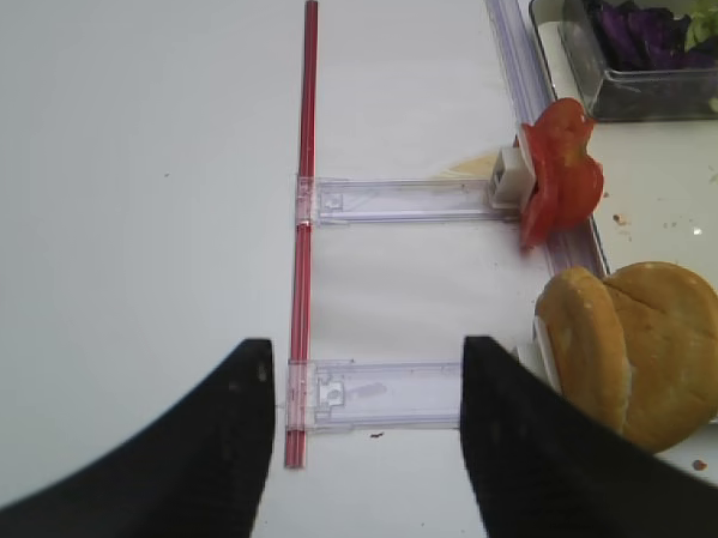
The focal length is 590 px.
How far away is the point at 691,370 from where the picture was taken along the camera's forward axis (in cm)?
26.2

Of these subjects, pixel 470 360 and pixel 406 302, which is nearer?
pixel 470 360

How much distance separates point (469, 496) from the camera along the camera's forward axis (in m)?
0.309

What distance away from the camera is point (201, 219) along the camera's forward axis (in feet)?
1.309

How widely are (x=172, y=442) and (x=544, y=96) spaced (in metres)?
0.439

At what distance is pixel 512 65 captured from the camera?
47.6cm

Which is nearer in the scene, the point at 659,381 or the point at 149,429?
the point at 149,429

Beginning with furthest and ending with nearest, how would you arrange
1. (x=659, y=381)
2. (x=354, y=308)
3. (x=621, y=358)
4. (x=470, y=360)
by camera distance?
(x=354, y=308)
(x=659, y=381)
(x=621, y=358)
(x=470, y=360)

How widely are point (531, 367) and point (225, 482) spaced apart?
235 mm

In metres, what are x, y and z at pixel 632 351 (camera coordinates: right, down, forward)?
(0.134, 0.040, 0.290)

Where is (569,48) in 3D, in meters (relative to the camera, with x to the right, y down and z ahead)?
(0.171, -0.178, 0.469)

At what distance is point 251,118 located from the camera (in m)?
0.448

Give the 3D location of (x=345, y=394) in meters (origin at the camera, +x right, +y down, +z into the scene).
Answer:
(-0.007, 0.071, 0.336)

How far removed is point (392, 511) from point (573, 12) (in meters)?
0.391

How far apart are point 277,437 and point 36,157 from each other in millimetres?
277

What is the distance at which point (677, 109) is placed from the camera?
42.7 centimetres

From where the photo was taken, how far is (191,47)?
1.610 ft

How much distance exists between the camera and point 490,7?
0.514 meters

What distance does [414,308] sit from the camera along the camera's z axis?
363mm

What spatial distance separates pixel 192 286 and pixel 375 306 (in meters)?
0.116

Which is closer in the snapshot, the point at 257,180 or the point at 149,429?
the point at 149,429

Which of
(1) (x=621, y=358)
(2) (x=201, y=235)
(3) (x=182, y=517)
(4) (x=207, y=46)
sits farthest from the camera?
(4) (x=207, y=46)

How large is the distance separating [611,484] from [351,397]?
0.275m
